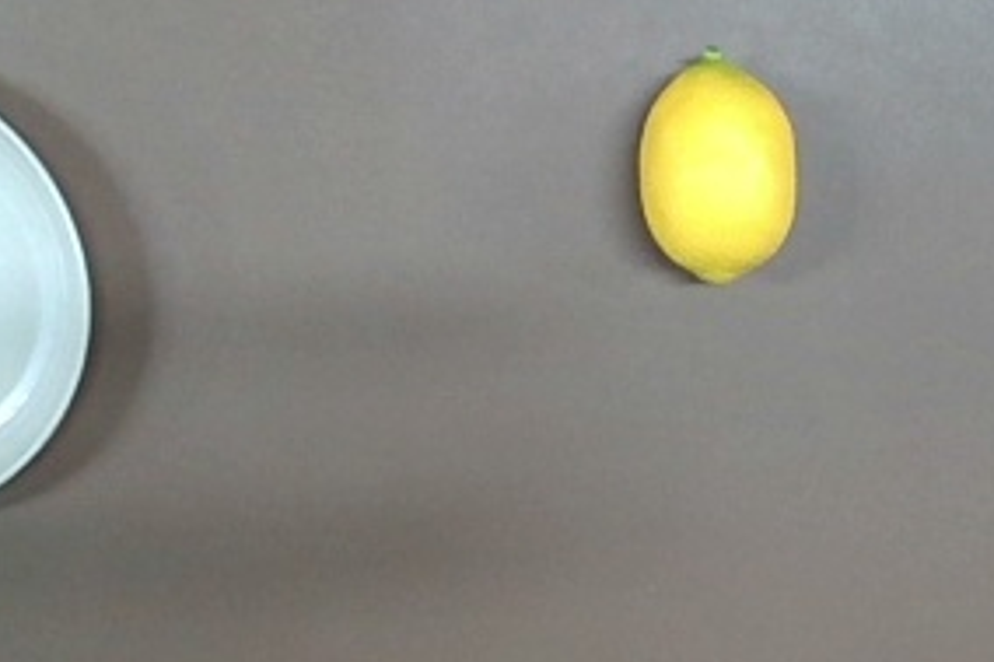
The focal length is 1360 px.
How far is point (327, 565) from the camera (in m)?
0.610
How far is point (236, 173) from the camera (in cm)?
57.5
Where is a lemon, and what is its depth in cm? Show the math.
Pixel: (719, 134)
Opposite edges: (719, 54), (719, 281)
Size in the image = 281 - 54 = 227 px
Physical size ≈ 8.9 cm
Distance from the camera = focal length * physical size / size in the image = 1360 * 8.9 / 227 = 53.3 cm
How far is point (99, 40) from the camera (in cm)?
56.3
